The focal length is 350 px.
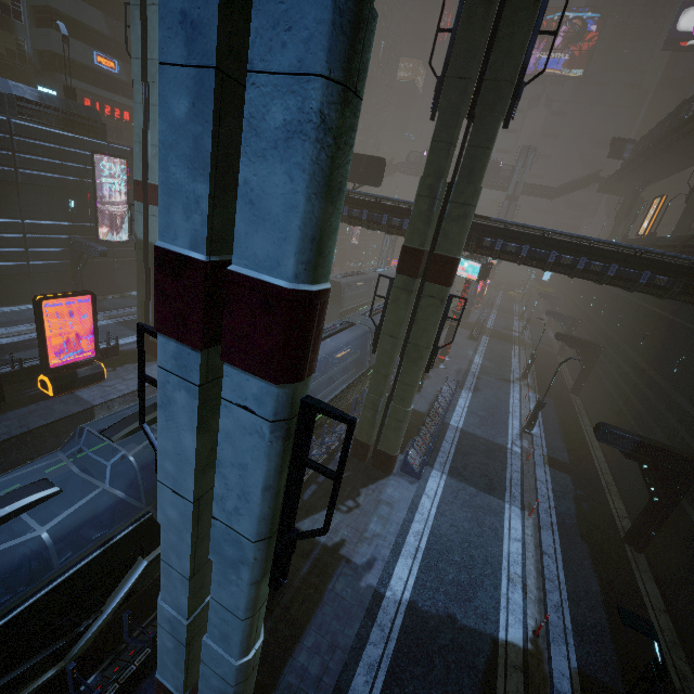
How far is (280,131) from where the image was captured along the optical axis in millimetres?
3105

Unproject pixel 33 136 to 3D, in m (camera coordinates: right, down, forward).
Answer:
(-20.36, -13.68, 22.50)

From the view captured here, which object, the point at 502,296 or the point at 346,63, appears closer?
the point at 346,63

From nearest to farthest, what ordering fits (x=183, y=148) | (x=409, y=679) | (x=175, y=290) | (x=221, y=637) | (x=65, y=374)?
1. (x=183, y=148)
2. (x=175, y=290)
3. (x=221, y=637)
4. (x=409, y=679)
5. (x=65, y=374)

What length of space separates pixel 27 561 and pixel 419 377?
40.8 feet

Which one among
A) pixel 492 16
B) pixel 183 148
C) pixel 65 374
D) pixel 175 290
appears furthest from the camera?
pixel 65 374

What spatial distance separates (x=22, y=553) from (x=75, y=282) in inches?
1062

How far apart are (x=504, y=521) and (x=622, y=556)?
494 centimetres

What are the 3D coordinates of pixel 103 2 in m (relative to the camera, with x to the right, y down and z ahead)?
(-21.91, -30.99, 31.23)

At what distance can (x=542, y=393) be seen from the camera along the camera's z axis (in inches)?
1171

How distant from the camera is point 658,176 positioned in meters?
46.1

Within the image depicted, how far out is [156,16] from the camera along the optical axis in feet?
51.1

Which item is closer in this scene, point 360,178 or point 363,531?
point 363,531

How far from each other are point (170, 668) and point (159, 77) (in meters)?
10.00

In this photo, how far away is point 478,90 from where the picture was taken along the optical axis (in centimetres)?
1143

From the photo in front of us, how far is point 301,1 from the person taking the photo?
2752mm

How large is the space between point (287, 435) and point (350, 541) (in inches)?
409

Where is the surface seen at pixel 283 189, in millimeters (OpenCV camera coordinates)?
(-592, -1472, 3236)

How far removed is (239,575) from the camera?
5.14 meters

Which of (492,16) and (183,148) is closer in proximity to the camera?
(183,148)

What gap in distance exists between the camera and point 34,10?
2936cm

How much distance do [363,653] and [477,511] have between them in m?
7.98

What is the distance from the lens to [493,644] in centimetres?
1045
